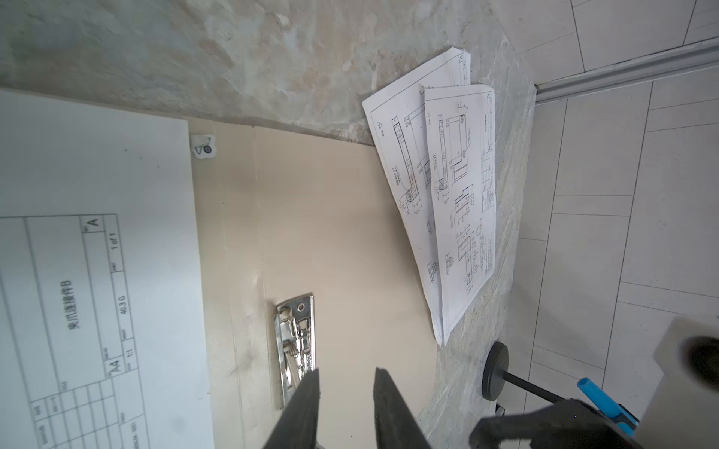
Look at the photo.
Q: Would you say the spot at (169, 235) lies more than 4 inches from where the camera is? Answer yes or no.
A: Yes
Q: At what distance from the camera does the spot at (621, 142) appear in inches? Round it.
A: Approx. 20 inches
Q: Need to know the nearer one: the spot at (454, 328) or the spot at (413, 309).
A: The spot at (413, 309)
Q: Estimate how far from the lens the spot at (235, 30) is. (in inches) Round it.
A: Approx. 5 inches
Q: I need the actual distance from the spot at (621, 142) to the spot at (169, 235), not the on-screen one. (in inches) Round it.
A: Approx. 30 inches
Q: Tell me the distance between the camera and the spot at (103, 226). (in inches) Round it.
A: Approx. 4 inches
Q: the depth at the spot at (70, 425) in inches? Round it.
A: Approx. 4 inches
